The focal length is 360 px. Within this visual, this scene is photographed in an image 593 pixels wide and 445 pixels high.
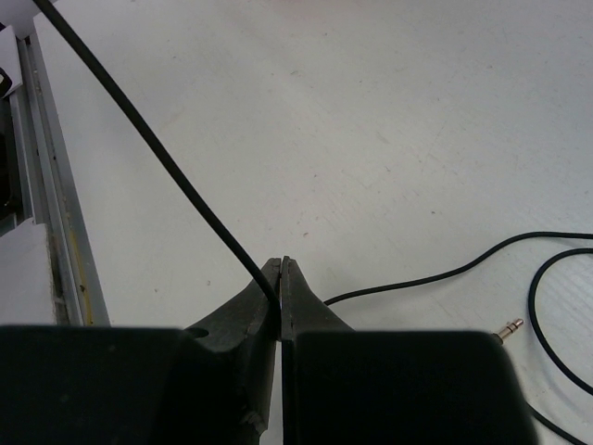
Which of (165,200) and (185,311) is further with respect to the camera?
(165,200)

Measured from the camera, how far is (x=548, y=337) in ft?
0.509

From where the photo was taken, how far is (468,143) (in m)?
0.211

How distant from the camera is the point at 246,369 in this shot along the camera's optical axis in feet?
0.219

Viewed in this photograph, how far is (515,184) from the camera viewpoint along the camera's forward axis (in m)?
0.191

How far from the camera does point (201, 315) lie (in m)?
0.214

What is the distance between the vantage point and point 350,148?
236 mm

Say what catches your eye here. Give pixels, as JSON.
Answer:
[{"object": "cable", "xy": [143, 128]}]

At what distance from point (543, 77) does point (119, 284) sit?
299 millimetres

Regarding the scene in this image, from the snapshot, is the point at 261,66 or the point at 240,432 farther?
the point at 261,66

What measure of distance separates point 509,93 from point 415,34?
0.088 m

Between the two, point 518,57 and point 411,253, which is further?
point 518,57

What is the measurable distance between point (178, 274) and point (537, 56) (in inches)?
10.43

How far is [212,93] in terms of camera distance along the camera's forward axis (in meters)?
0.310

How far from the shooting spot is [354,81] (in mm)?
264

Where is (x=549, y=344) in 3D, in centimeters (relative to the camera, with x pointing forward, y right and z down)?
(15.4, 10.9, 5.0)

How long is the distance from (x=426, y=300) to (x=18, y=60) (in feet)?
1.926

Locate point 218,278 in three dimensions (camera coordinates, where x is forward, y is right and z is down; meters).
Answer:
(0.222, -0.048, 0.031)
